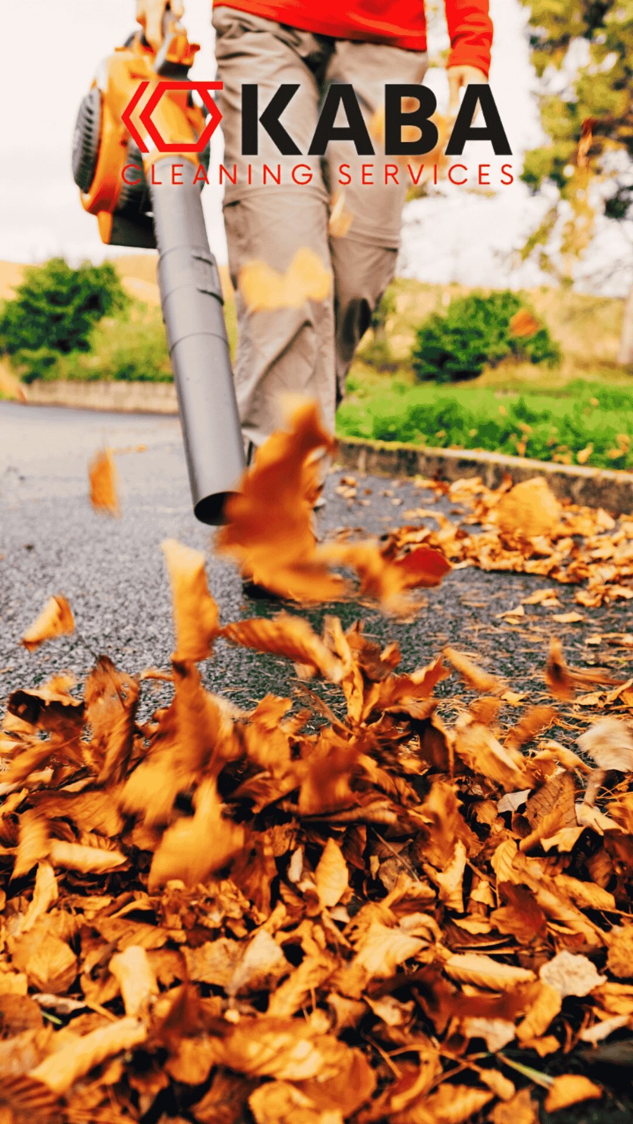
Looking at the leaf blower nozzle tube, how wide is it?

~8cm

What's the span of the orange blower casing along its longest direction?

~39cm

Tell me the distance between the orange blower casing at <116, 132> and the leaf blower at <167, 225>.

~30cm

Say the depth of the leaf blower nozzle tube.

~201cm

